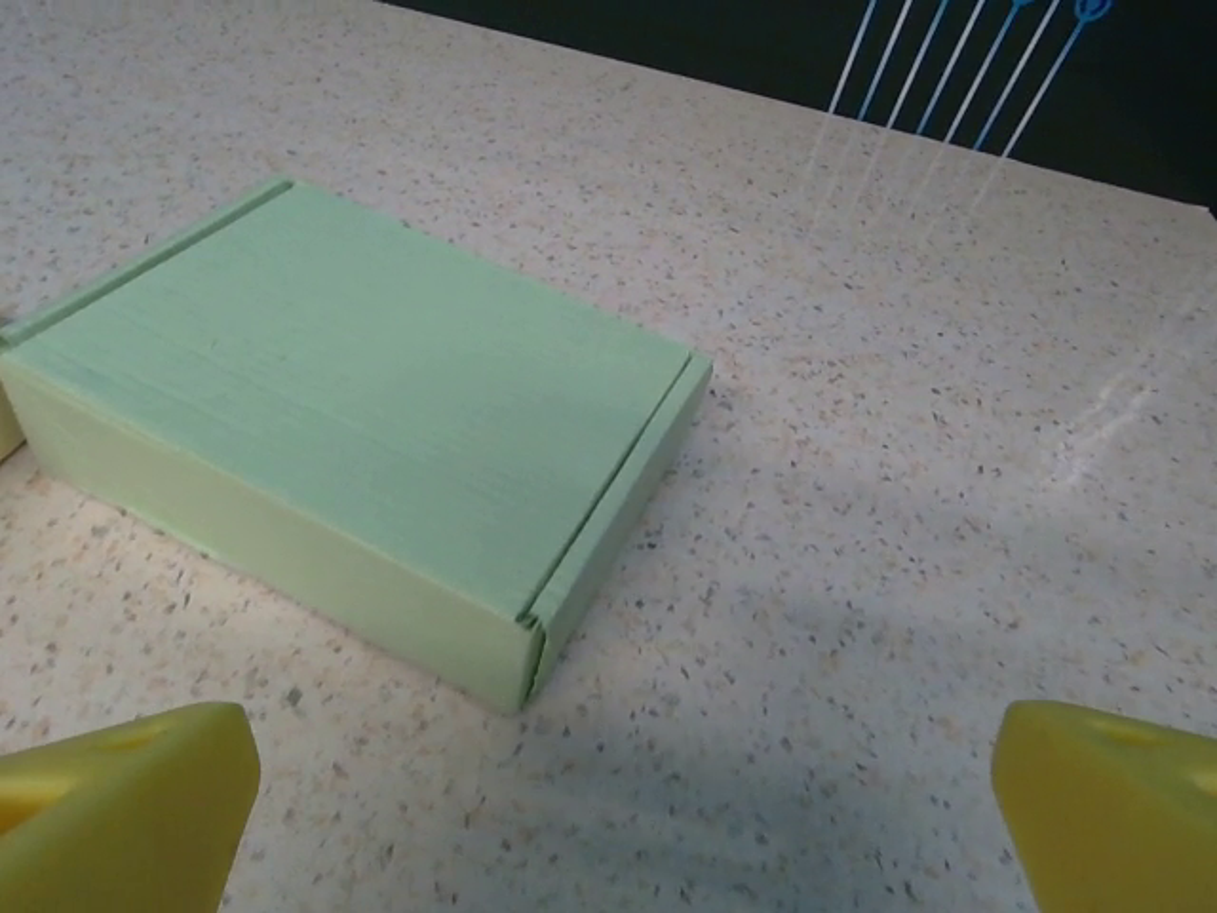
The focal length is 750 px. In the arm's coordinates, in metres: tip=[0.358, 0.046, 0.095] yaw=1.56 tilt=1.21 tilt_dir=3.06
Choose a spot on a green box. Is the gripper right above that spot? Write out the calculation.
Green box: at (343, 419)
Where the gripper would land: (547, 902)
Offset right in the picture ~ -0.059 m
Offset up in the picture ~ 0.090 m
Picture right, in the arm's axes = (cos(yaw), sin(yaw)) = (cos(1.56), sin(1.56)) = (0.011, 1.000)
Picture up, in the arm's axes = (-sin(yaw), cos(yaw)) = (-1.000, 0.011)
Move = offset right * picture right + offset up * picture up = -0.059 * (0.011, 1.000) + 0.090 * (-1.000, 0.011) = (-0.091, -0.058) m
New position = tip + move = (0.358, 0.046) + (-0.091, -0.058) = (0.267, -0.012) m
Distance to move = sqrt((-0.091)**2 + (-0.058)**2) = 0.108 m
Lined up (within 0.02 m)? 0.108 >= 0.02, so no
